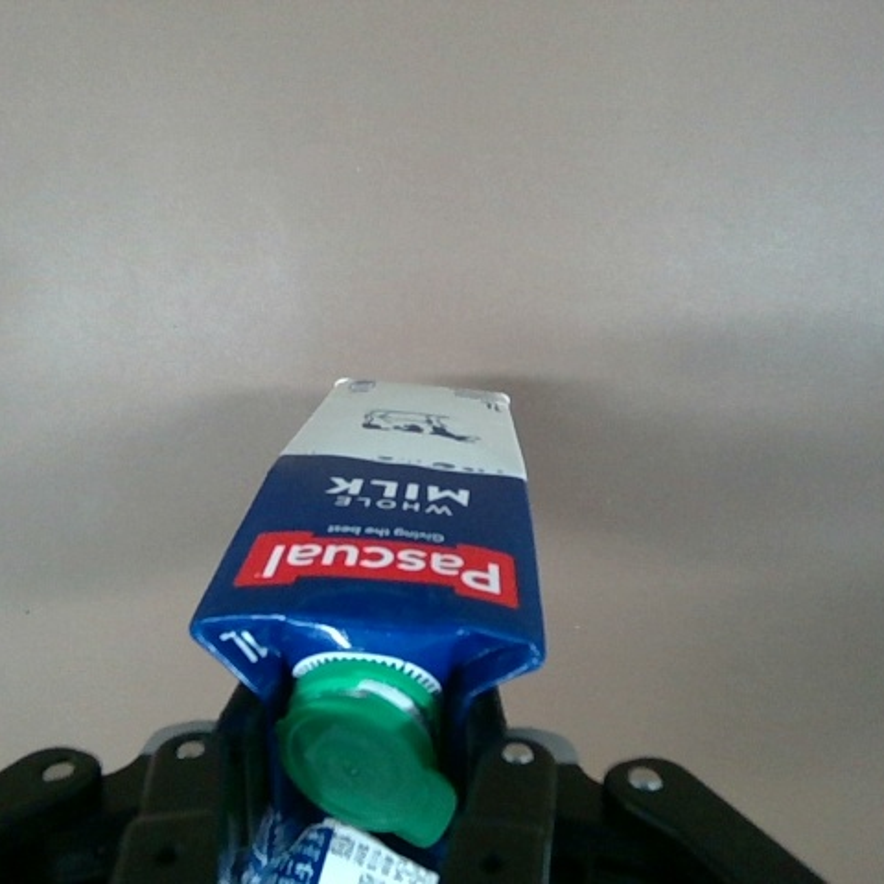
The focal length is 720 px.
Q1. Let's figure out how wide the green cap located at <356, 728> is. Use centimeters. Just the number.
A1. 3.0

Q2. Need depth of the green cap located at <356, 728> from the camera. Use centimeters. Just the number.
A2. 12.5

